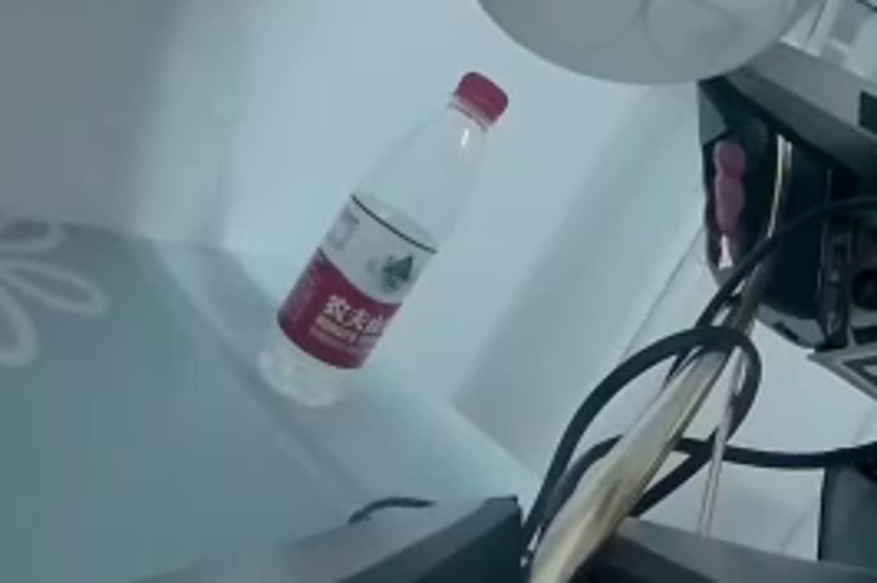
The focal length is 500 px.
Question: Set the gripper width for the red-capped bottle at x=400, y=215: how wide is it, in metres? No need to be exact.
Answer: 0.06

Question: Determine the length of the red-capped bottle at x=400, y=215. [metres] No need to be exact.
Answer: 0.22

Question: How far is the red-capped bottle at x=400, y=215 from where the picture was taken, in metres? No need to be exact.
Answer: 0.27

